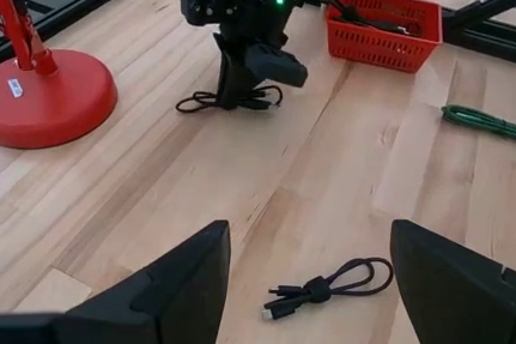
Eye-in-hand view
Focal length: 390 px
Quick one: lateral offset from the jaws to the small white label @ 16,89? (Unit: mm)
300 to the left

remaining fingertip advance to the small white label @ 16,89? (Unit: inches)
13.0

